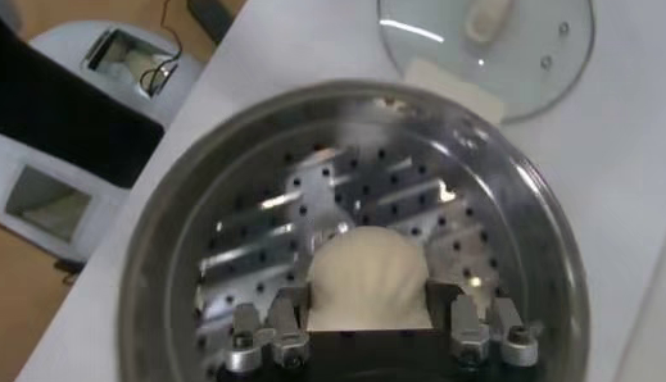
Query: What depth does the camera see the held baozi at (367, 280) at? Measure in millimeters. Number only.
Result: 227
Query: How much is the distance from the cover at (484, 26) to the perforated tray at (267, 233)? Measure in millimeters. Number only.
Result: 373
Query: Is the separation between the perforated tray at (267, 233) and the camera under 800 millimetres? Reply YES or NO.
Result: YES
Query: Estimate how far pixel (21, 50) lies from the held baozi at (367, 280) in the physical scene. Measure in millimeters. Number only.
Result: 793
